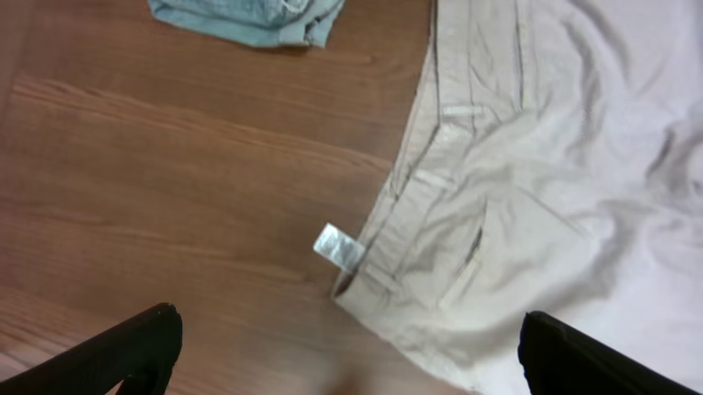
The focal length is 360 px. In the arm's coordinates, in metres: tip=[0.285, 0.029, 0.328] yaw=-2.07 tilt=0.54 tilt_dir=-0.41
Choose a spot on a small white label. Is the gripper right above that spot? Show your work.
Small white label: at (337, 247)
Going straight down, the gripper lands at: (367, 248)
Offset right in the image ≈ -0.036 m
Offset up in the image ≈ 0.001 m
Image right, in the arm's axes = (cos(yaw), sin(yaw)) = (cos(-2.07), sin(-2.07)) = (-0.479, -0.878)
Image up, in the arm's axes = (-sin(yaw), cos(yaw)) = (0.878, -0.479)
Move = offset right × image right + offset up × image up = -0.036 × (-0.479, -0.878) + 0.001 × (0.878, -0.479) = (0.018, 0.031) m
New position = tip + move = (0.285, 0.029) + (0.018, 0.031) = (0.303, 0.060) m
Length of the move = √(0.018² + 0.031²) = 0.036 m
Lined up (within 0.02 m)? 0.036 ≥ 0.02, so no
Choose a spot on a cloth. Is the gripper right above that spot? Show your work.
Cloth: at (255, 22)
Going straight down, the gripper lands at: (367, 248)
Offset right in the image ≈ -0.137 m
Offset up in the image ≈ 0.273 m
Image right, in the arm's axes = (cos(yaw), sin(yaw)) = (cos(-2.07), sin(-2.07)) = (-0.479, -0.878)
Image up, in the arm's axes = (-sin(yaw), cos(yaw)) = (0.878, -0.479)
Move = offset right × image right + offset up × image up = -0.137 × (-0.479, -0.878) + 0.273 × (0.878, -0.479) = (0.305, -0.010) m
New position = tip + move = (0.285, 0.029) + (0.305, -0.010) = (0.590, 0.019) m
Length of the move = √(0.305² + (-0.010)²) = 0.305 m
Lined up (within 0.02 m)? 0.305 ≥ 0.02, so no
